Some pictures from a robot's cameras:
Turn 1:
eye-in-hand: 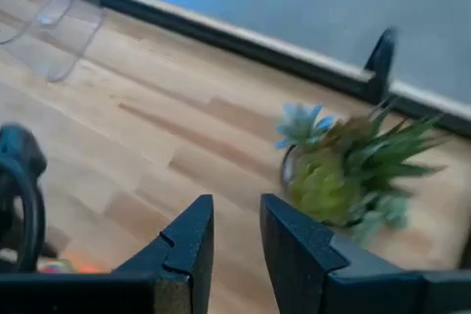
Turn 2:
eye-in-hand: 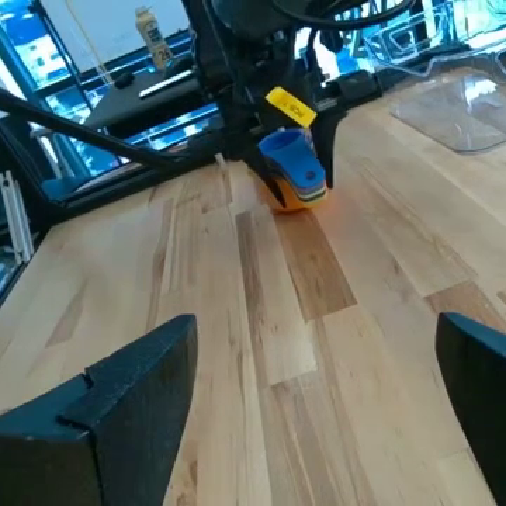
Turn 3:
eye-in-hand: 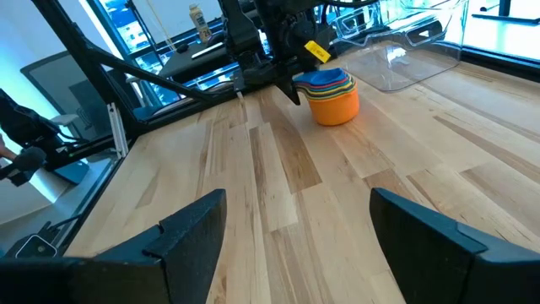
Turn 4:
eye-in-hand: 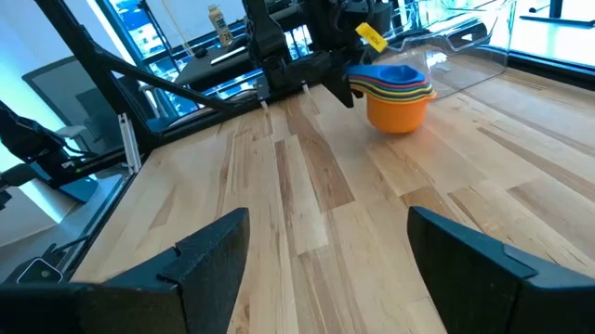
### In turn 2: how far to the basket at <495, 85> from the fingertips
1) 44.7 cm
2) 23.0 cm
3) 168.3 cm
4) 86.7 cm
1)

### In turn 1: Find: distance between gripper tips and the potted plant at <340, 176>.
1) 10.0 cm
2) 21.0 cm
2)

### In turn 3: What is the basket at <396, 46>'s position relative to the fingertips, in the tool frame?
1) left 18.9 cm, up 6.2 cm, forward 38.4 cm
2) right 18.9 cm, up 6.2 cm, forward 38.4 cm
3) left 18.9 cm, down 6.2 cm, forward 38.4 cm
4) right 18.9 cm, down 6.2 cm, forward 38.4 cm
2)

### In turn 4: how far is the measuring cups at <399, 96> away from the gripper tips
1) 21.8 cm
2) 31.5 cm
2)

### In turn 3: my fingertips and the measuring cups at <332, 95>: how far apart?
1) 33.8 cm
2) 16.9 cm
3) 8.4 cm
1)

